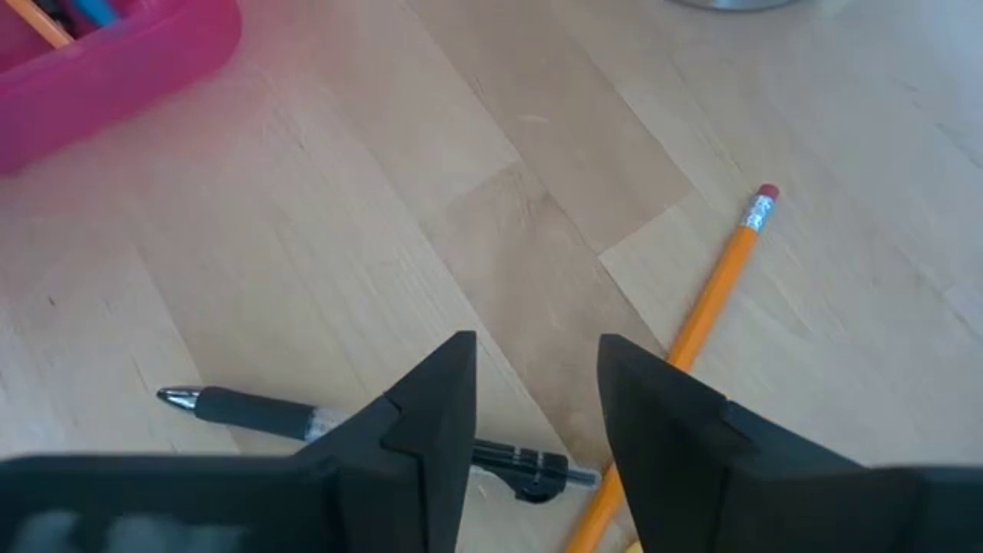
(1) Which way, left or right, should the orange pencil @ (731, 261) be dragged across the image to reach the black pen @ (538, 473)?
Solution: left
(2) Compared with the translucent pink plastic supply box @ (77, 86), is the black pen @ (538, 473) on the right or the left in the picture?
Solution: right
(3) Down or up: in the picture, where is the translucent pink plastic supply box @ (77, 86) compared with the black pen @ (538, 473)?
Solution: up
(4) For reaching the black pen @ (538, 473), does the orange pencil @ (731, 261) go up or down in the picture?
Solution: down
